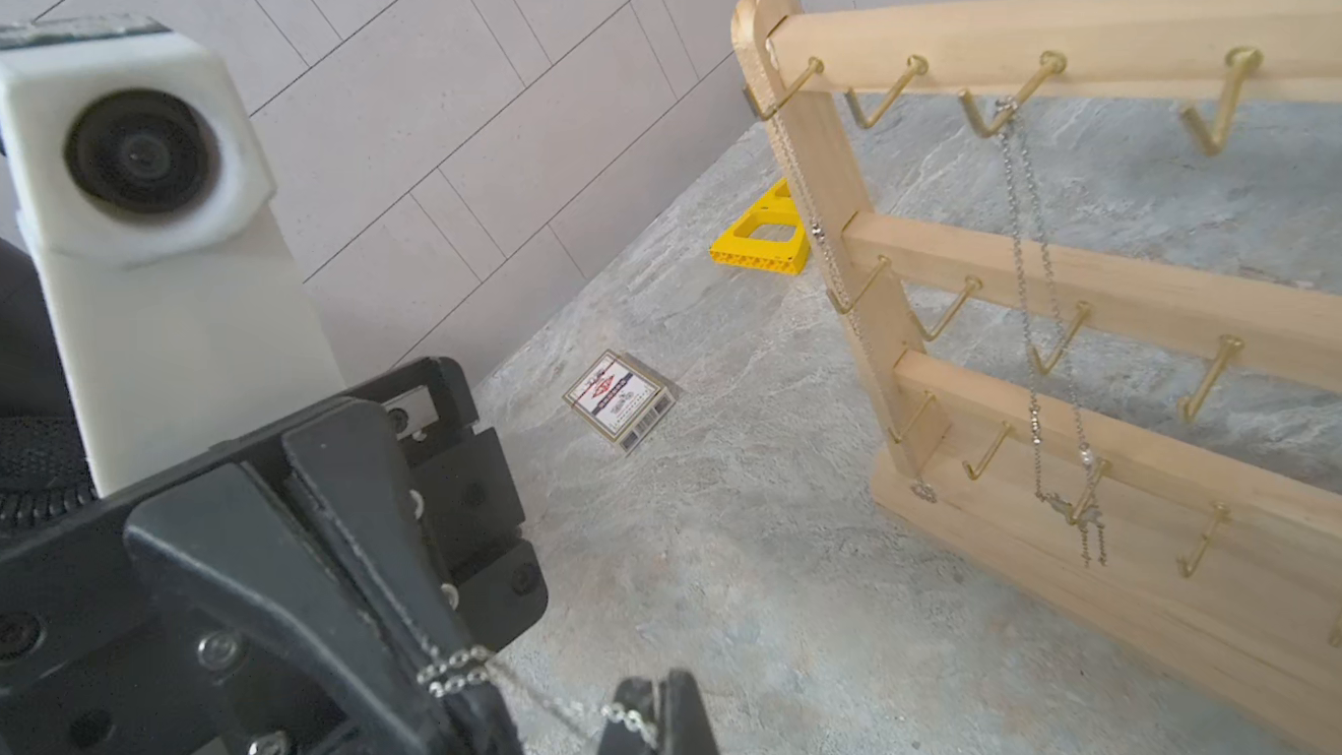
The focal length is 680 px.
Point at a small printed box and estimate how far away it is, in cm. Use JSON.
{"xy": [624, 397], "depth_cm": 56.7}
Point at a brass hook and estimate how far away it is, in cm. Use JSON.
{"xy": [1240, 59], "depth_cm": 15.1}
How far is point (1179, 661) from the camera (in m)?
0.294
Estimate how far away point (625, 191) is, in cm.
82.6
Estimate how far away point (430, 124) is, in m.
0.693
